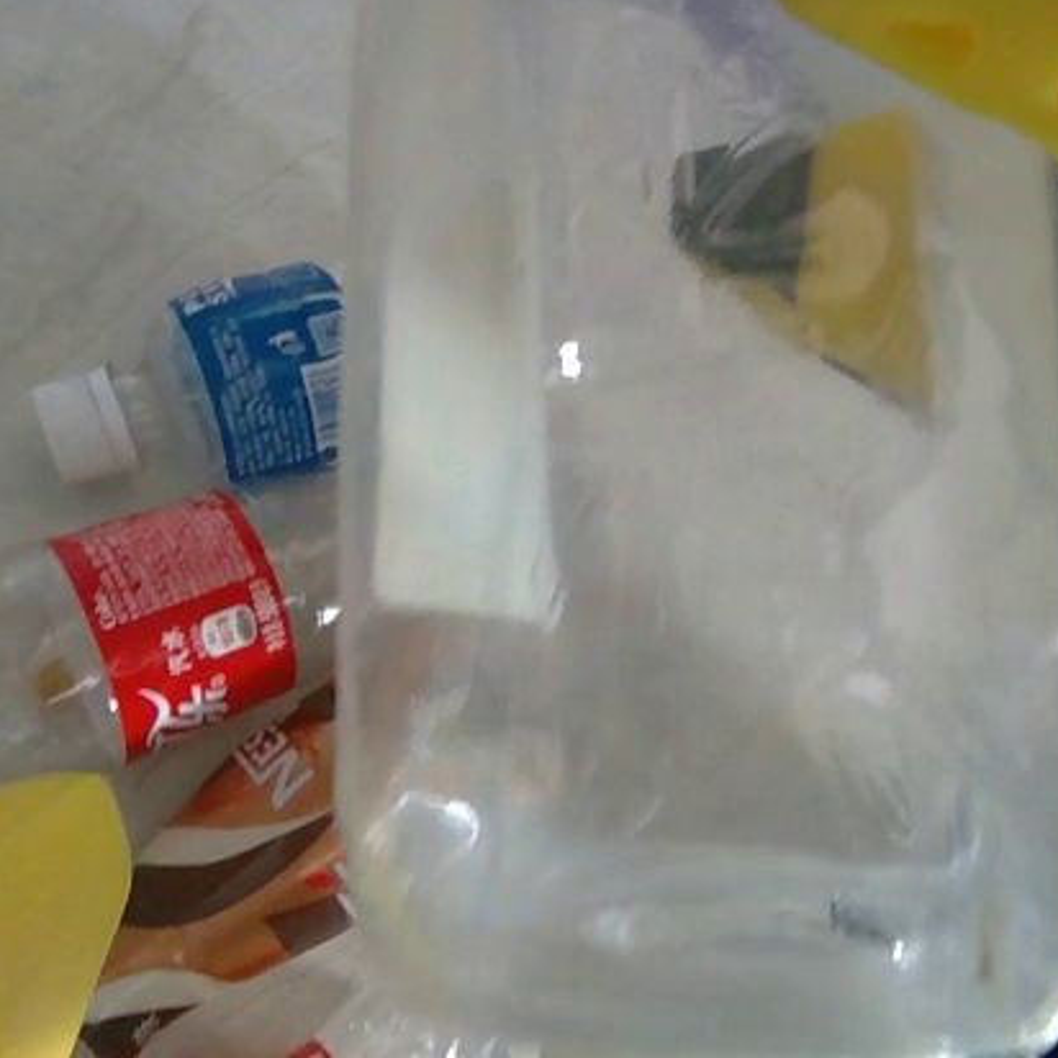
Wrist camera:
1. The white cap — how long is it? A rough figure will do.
1 inch
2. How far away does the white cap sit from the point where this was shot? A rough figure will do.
11 inches
